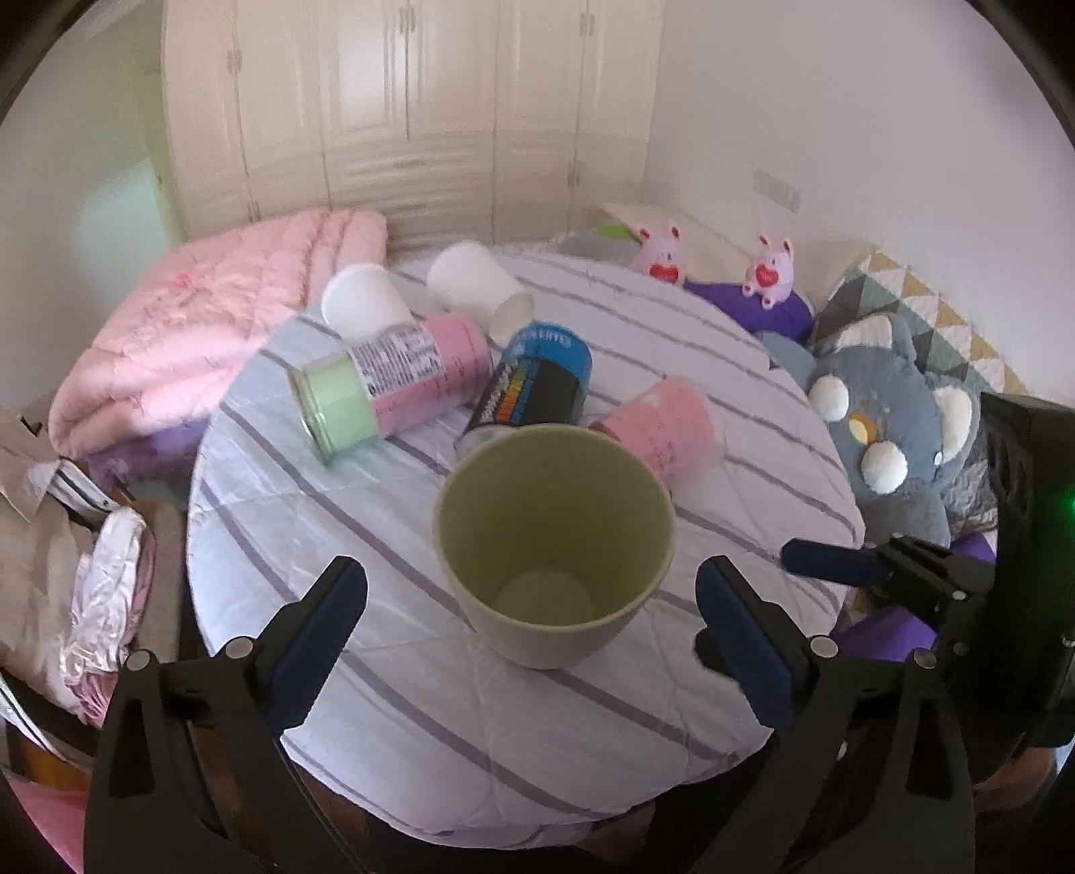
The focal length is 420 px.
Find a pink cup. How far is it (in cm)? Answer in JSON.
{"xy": [662, 431], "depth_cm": 22.4}
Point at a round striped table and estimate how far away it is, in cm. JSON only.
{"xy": [404, 706], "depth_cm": 16.1}
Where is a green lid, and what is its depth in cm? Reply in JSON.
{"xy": [340, 403], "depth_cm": 23.2}
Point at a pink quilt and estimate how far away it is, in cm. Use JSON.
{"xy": [195, 330], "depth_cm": 64.4}
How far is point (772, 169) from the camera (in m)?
1.003
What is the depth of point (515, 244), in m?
1.931
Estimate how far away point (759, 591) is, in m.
0.209
